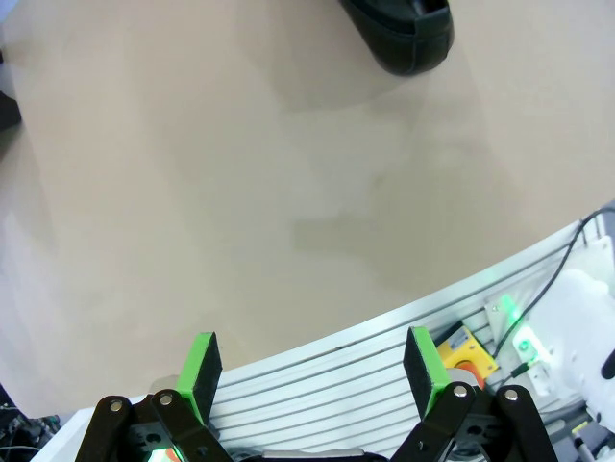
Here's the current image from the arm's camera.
How much distance lies between point [444, 170] and point [176, 20], point to point?
a: 19.8 cm b: 29.3 cm c: 13.3 cm
b
How much distance lies between point [422, 219] and point [215, 294], point to point?
a: 21.5 cm b: 39.8 cm
a
How much distance lies between point [159, 256] and point [138, 333], point to point?
a: 10.9 cm b: 2.4 cm c: 5.1 cm
a
Point [138, 333] — depth?
a: 262.4 cm b: 71.6 cm c: 37.4 cm d: 137.1 cm
c
Tell me: point [176, 20] or point [159, 256], which is nearer the camera?
a: point [176, 20] b: point [159, 256]
a
Give me the range from the camera to point [215, 294].
a: 72.4 cm b: 16.5 cm c: 151.6 cm d: 34.6 cm
d
